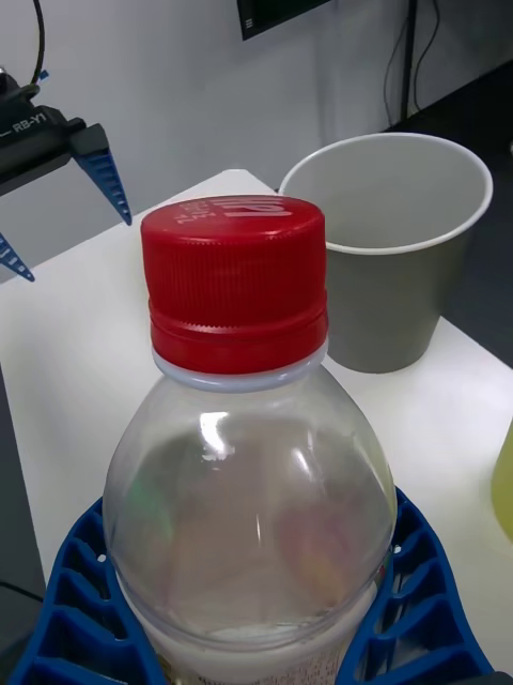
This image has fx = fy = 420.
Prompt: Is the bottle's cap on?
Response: Yes, the cap is on the bottle.

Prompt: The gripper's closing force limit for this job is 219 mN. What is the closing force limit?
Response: 219 mN

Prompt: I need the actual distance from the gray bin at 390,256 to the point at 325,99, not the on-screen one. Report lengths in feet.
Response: 6.5

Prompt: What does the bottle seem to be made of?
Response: Clear plastic

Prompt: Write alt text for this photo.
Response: A blue gripper holds a clear bottle with a red cap near a gray cup on a white table.

